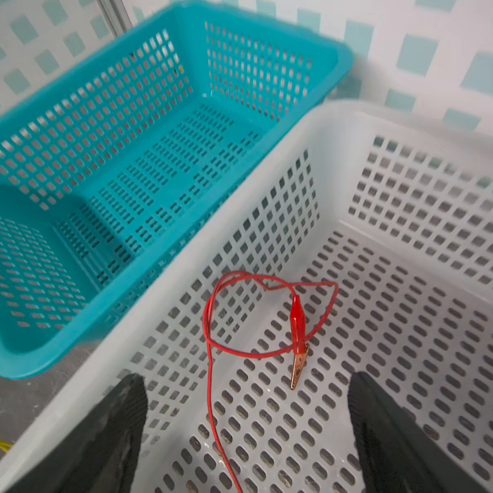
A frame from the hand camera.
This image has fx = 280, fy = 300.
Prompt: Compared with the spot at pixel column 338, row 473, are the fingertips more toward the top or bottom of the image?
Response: Top

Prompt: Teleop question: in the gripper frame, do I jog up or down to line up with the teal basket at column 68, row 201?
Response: Down

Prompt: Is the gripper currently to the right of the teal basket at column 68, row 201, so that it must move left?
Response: Yep

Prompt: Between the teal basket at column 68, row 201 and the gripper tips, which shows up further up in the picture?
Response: The teal basket at column 68, row 201

